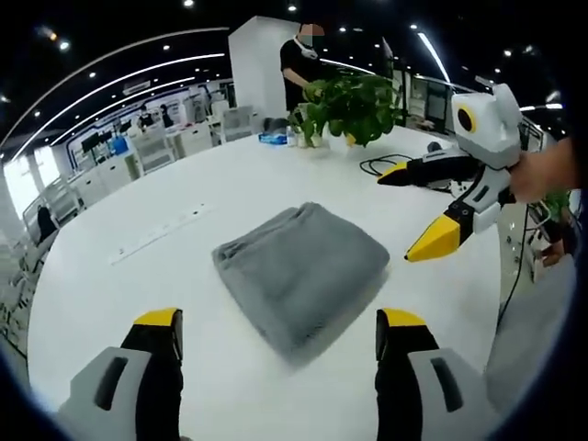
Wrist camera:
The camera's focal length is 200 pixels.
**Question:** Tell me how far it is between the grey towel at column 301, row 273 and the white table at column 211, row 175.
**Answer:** 19.6 inches

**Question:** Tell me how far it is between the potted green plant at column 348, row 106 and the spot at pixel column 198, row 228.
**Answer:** 20.8 inches

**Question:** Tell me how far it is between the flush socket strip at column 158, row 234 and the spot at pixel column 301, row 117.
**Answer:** 23.3 inches

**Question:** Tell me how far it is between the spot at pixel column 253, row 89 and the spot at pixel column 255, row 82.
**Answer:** 6.2 inches

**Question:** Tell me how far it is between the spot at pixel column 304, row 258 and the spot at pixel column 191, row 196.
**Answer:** 15.3 inches

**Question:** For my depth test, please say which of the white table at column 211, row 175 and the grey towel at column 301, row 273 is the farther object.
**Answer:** the white table

